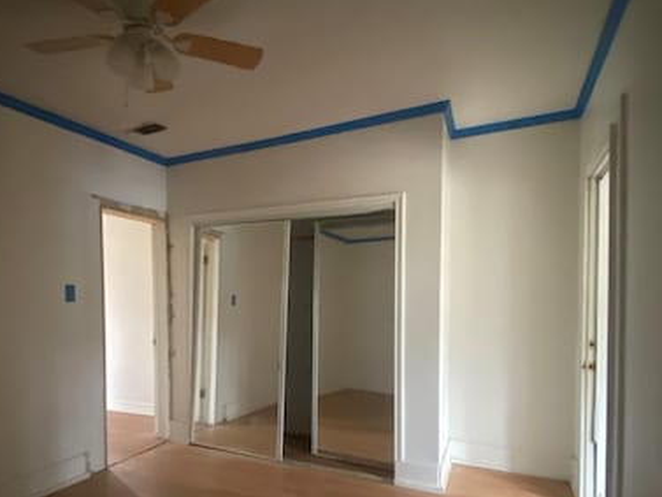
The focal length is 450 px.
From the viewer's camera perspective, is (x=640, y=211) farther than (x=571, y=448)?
No

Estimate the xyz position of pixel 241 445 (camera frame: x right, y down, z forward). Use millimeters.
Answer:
(-776, 1687, 3547)

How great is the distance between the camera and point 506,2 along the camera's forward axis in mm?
2186

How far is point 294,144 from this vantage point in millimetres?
3566

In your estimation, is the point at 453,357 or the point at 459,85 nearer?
the point at 459,85

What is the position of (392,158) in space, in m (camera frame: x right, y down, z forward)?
(0.38, -0.59, 3.27)

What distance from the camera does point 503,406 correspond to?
11.2 feet

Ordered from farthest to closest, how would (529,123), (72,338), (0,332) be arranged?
(529,123) > (72,338) > (0,332)

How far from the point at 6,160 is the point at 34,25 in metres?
0.96

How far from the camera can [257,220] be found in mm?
3660

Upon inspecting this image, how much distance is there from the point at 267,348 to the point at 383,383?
41.8 inches

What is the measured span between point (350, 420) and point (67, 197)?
9.34ft

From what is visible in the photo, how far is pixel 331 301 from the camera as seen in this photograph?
3.70 meters

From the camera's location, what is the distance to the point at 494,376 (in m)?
3.47

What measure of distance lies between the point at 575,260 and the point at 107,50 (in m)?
3.18

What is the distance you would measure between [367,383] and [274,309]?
1.07m

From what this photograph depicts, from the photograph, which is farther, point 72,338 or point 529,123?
point 529,123

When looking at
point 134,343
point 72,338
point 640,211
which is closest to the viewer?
point 640,211

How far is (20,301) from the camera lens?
2.54 metres

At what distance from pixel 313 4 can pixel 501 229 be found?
7.15 feet

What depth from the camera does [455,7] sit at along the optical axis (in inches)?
86.2

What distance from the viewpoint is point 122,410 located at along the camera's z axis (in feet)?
15.5

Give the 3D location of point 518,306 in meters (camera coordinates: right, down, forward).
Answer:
(1.33, 0.46, 3.46)
